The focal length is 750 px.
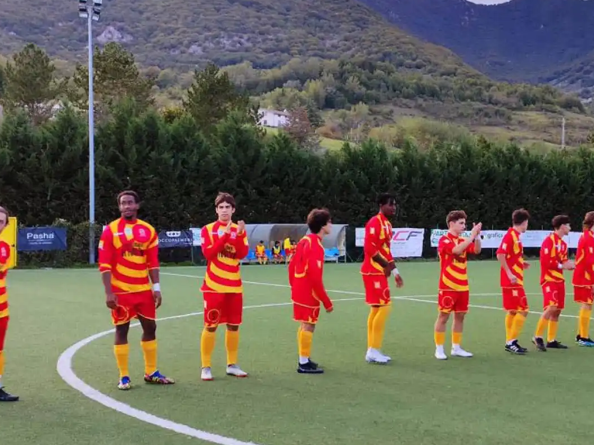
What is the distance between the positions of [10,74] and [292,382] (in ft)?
189

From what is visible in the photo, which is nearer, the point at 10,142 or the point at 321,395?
the point at 321,395

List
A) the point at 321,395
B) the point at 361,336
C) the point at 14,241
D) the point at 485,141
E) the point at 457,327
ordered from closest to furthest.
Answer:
the point at 321,395
the point at 457,327
the point at 361,336
the point at 14,241
the point at 485,141

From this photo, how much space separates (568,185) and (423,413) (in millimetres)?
39435

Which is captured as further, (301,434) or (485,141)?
(485,141)

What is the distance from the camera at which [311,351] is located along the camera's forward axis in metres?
9.76

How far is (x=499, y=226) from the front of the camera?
135 ft

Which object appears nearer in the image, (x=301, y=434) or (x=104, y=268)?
(x=301, y=434)

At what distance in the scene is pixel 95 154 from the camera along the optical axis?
33.4 m

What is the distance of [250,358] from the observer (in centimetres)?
931

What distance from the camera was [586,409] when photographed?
6.43 meters

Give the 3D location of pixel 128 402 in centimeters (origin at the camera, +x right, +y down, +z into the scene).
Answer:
(-152, 164, 698)

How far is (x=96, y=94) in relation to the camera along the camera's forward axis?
2155 inches

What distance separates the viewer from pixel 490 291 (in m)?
18.6

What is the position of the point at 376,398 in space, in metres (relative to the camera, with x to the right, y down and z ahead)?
(0.75, 1.68, 7.04)

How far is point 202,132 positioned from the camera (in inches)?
1491

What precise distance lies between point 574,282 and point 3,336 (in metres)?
7.51

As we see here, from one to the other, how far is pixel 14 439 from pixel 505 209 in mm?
38257

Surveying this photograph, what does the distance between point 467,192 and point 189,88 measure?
1123 inches

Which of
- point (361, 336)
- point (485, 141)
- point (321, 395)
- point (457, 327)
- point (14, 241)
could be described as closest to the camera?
point (321, 395)

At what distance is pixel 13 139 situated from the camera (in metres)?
32.5

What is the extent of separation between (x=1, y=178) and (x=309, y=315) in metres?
26.8

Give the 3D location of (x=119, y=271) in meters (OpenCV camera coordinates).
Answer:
(-1.69, 0.47, 7.42)
